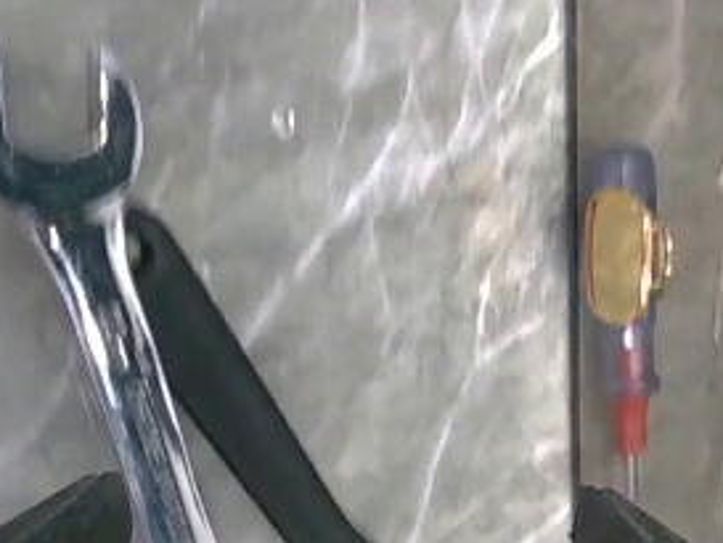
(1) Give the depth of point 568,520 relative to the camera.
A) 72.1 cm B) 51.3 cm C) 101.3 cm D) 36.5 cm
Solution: D) 36.5 cm
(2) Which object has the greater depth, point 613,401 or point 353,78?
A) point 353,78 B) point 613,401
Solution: B) point 613,401
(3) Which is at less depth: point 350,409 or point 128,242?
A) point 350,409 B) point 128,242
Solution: B) point 128,242
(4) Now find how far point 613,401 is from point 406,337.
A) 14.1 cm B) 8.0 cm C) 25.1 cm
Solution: B) 8.0 cm
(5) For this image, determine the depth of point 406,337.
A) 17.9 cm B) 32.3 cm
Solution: B) 32.3 cm
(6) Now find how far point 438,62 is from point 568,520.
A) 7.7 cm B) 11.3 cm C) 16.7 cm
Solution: C) 16.7 cm
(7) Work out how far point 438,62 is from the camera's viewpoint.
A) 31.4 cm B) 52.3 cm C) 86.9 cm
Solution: A) 31.4 cm
